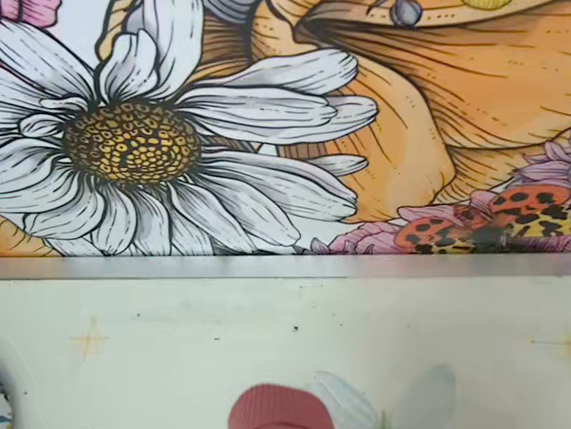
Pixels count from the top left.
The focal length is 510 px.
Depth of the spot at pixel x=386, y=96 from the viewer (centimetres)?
29.5 centimetres.
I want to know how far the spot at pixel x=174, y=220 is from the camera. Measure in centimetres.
43.3 centimetres.
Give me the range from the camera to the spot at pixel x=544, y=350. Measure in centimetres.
35.9 centimetres.
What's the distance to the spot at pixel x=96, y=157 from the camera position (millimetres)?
371 millimetres.
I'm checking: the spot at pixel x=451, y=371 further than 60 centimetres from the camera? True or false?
False.
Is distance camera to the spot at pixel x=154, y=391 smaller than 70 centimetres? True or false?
True.
